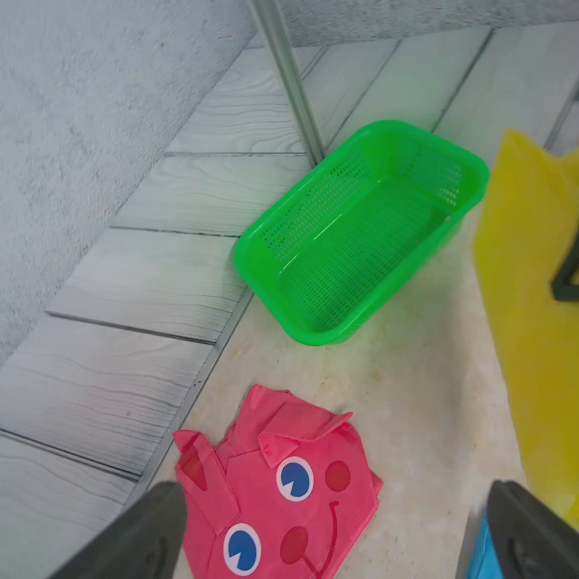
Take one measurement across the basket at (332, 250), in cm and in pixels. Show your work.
True size: about 36.7 cm
Edge pixels: (269, 310), (446, 140)
Size in pixels = sqrt((446 - 269)^2 + (310 - 140)^2) = 245 px
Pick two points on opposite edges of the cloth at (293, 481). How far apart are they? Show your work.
True size: about 28.1 cm
Edge pixels: (180, 481), (381, 481)
Size in pixels = 381 - 180 = 201 px
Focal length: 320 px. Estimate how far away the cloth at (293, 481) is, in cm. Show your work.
Distance from the camera = focal length * true size / size in pixels = 320 * 28.1 / 201 = 44.7 cm
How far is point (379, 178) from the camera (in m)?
0.625
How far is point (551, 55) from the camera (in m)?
0.635
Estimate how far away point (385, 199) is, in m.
0.606
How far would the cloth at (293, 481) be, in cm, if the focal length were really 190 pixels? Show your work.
Distance from the camera = focal length * true size / size in pixels = 190 * 28.1 / 201 = 26.6 cm
